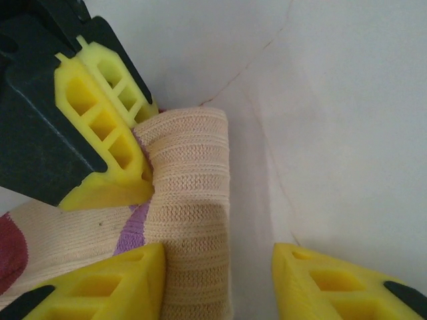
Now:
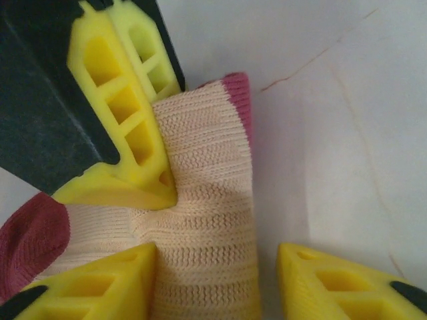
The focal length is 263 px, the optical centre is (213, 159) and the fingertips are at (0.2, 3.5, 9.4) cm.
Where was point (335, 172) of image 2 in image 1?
[249, 172]
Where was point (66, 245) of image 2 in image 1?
[25, 266]
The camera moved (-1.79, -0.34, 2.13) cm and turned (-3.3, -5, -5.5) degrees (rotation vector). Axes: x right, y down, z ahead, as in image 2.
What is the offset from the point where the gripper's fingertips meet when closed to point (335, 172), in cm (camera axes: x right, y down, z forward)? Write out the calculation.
Same point in image 1: (249, 172)
Lens distortion: small
Corrected for the turn = (249, 172) rotated by (3.3, 5, 5.5) degrees = (272, 161)
Parallax in x = 272 − 335 = -63 px
Pixels from centre = 272 − 213 = 59 px
Depth = (focal length × move right − pixels from centre × move ahead) / parallax = (263 × (-1.79) − 59 × 2.13) / (-63) = (-470.77 − 125.67) / (-63) = -596.44 / (-63) = 9.5 cm
Right of the camera = (x − centre x) × depth / focal length = (335 − 213) × 9.5 / 263 = 4.4 cm
Down from the camera = (y − centre y) × depth / focal length = (172 − 159) × 9.5 / 263 = 0.5 cm
From the fingertips = (right, down, depth) − fingertips = (4.4, 0.5, 9.5) − (0.2, 3.5, 9.4) = (4.2, -3.0, 0.1) cm
If I closed now, would that point be between the fingertips? no
